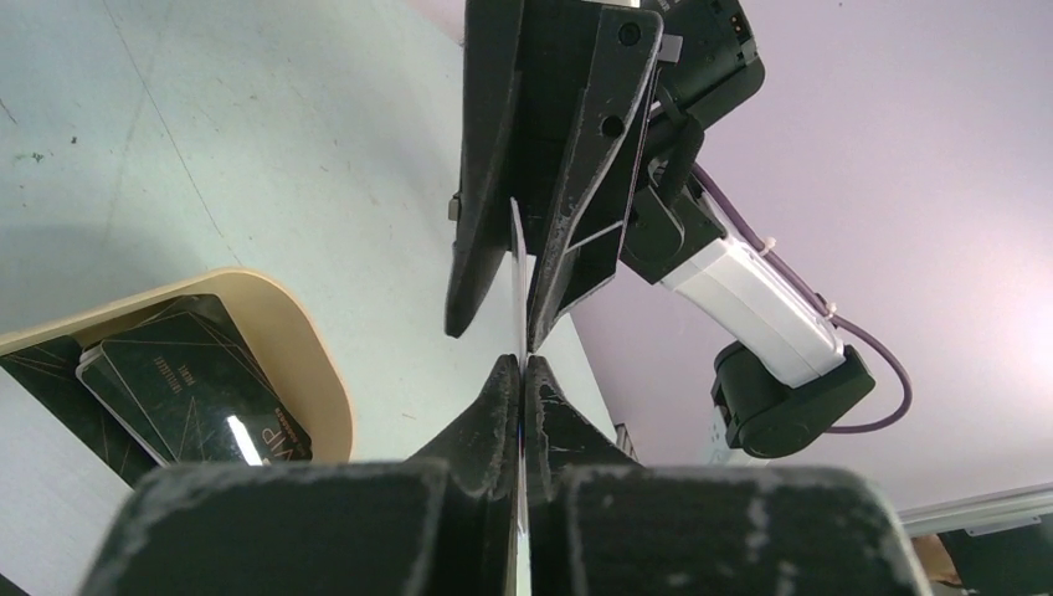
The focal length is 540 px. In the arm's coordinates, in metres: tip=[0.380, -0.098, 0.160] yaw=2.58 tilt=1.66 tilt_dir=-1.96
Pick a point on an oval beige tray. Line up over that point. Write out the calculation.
Oval beige tray: at (276, 325)
Where the gripper would land: (149, 500)
Offset right in the picture ≈ -0.005 m, ignoring height (the point only appears right of the landing spot because of the viewpoint)
Offset up in the picture ≈ 0.076 m
Picture right, in the arm's axes = (cos(yaw), sin(yaw)) = (cos(2.58), sin(2.58)) = (-0.846, 0.533)
Picture up, in the arm's axes = (-sin(yaw), cos(yaw)) = (-0.533, -0.846)
Move = offset right × picture right + offset up × picture up = -0.005 × (-0.846, 0.533) + 0.076 × (-0.533, -0.846) = (-0.036, -0.067) m
New position = tip + move = (0.380, -0.098) + (-0.036, -0.067) = (0.344, -0.165) m
Length of the move = √((-0.036)² + (-0.067)²) = 0.076 m
Lined up already (within 0.02 m)? 0.076 ≥ 0.02, so no
